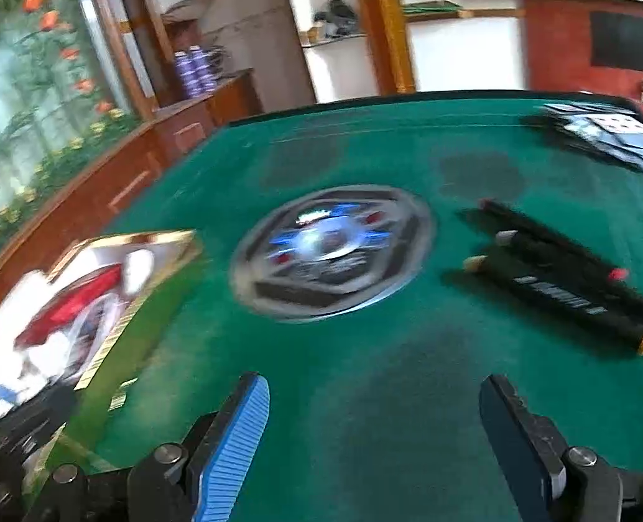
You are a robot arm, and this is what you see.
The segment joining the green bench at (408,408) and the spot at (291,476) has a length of 0.080 meters.
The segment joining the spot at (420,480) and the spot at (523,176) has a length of 0.318 meters.
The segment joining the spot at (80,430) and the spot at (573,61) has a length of 1.808 meters.
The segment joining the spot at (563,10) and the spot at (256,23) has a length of 1.343 meters.
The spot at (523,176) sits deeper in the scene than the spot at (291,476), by 0.160 meters.
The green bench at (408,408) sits 0.207 meters from the camera.
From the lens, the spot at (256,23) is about 1.539 meters away.
